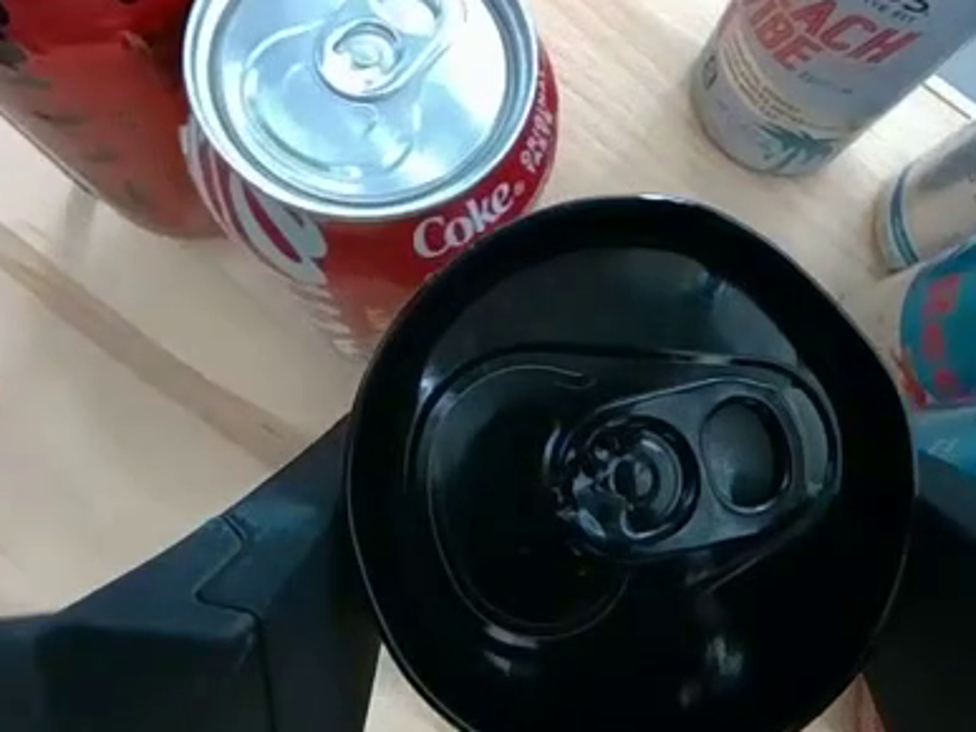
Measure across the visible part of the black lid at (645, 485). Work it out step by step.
True span ≈ 5.6 cm
Opposite edges: (349, 485), (911, 485)
Span in the image = 911 - 349 = 562 px
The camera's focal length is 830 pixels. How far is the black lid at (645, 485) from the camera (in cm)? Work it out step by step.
Distance from the camera = focal length * true span / span in the image = 830 * 5.6 / 562 = 8.3 cm
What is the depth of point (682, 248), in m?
0.084
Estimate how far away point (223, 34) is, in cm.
12.8
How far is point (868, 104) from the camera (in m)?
0.219
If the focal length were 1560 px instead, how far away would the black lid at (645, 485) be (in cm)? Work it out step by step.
Distance from the camera = focal length * true span / span in the image = 1560 * 5.6 / 562 = 15.5 cm
